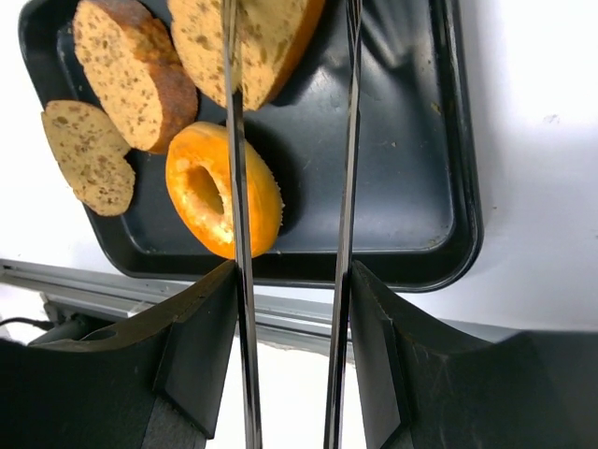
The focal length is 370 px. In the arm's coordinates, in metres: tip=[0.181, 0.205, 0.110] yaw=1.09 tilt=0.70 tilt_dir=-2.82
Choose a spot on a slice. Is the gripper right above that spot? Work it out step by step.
Slice: at (277, 30)
Where the gripper would land: (379, 199)
Offset right in the picture ≈ -0.053 m
Offset up in the picture ≈ 0.092 m
Picture right, in the arm's axes = (cos(yaw), sin(yaw)) = (cos(1.09), sin(1.09)) = (0.462, 0.887)
Picture up, in the arm's axes = (-sin(yaw), cos(yaw)) = (-0.887, 0.462)
Move = offset right · picture right + offset up · picture up = -0.053 · (0.462, 0.887) + 0.092 · (-0.887, 0.462) = (-0.106, -0.005) m
Target = tip + move = (0.181, 0.205) + (-0.106, -0.005) = (0.075, 0.200) m
Distance to move = √((-0.106)² + (-0.005)²) = 0.106 m
Lined up (within 0.02 m)? 0.106 ≥ 0.02, so no
